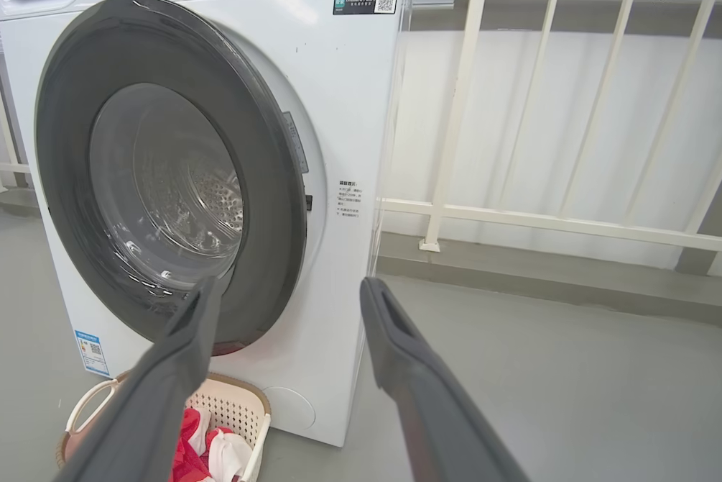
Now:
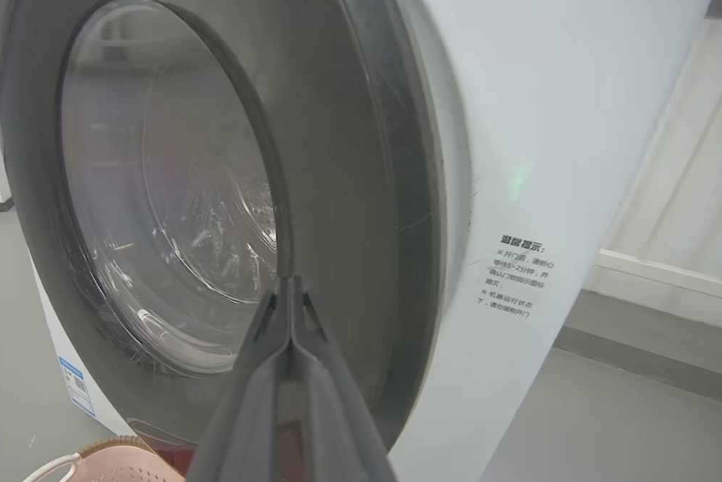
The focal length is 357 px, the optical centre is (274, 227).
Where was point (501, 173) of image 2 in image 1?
[334, 154]
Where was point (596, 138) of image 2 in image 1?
[361, 136]
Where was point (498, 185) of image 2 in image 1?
[334, 159]
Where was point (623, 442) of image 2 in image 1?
[493, 348]
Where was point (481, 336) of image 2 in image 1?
[341, 230]
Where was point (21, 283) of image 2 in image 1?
[5, 301]
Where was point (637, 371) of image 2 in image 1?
[503, 303]
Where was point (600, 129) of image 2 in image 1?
[362, 133]
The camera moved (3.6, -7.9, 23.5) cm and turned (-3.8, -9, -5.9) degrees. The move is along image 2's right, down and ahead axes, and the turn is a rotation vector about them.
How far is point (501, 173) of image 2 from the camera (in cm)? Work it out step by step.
In image 1: (334, 154)
Lens distortion: small
With the camera's turn undone = (334, 154) rotated by (3.8, 9, 5.9) degrees = (404, 135)
Disparity in x = 404 - 501 = -97 px
Pixels from centre = 404 - 274 = 130 px
Depth = (focal length × move right - pixels from centre × move ahead) / disparity = (357 × 3.6 - 130 × 23.5) / (-97) = (1285.2 - 3055) / (-97) = -1769.8 / (-97) = 18.2 cm
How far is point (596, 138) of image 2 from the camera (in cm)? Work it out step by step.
In image 1: (361, 136)
Lens distortion: too large to triangulate
Depth by eye ≈ 15.0 cm
